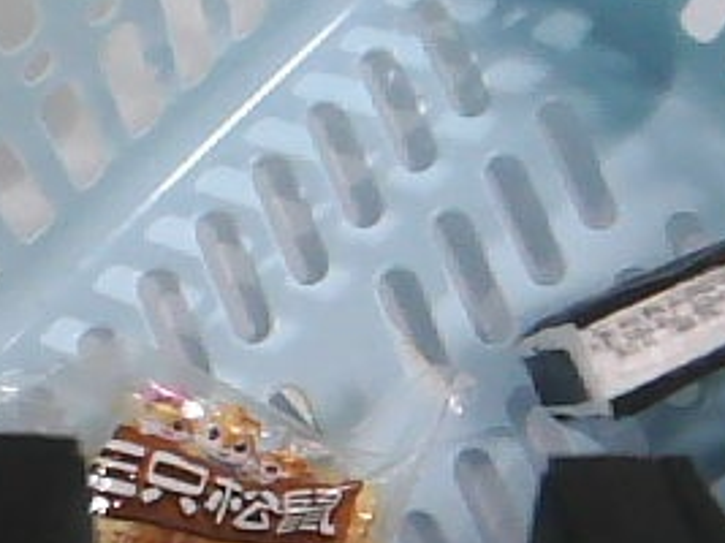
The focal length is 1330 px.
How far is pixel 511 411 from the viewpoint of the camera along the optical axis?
34.3cm

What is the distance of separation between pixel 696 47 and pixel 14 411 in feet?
0.655

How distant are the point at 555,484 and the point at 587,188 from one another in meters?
0.258

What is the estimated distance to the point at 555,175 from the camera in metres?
0.360

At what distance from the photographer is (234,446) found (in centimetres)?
28.5

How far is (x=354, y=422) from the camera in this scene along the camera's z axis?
34.1 centimetres

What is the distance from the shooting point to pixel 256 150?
0.359 m

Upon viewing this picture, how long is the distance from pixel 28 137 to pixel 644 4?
0.165 m

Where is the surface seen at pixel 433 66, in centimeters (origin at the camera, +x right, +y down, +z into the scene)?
(2.0, -5.7, 36.7)

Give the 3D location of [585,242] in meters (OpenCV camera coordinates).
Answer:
(0.059, -0.008, 0.355)

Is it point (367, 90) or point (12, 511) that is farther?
point (367, 90)

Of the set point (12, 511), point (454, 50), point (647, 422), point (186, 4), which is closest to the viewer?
point (12, 511)

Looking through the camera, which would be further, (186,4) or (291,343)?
(291,343)

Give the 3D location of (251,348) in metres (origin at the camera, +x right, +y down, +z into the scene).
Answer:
(-0.029, 0.020, 0.346)

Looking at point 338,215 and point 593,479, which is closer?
point 593,479

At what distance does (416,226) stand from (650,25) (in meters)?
0.082

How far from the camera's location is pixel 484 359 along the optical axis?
1.133 feet

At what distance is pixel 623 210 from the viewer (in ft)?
1.176

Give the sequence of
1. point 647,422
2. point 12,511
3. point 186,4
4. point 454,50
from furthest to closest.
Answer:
point 454,50 > point 647,422 > point 186,4 > point 12,511

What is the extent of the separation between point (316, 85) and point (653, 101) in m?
0.093

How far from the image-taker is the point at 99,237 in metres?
0.349

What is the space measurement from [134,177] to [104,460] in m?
0.096

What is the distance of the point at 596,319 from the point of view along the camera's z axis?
0.300 meters
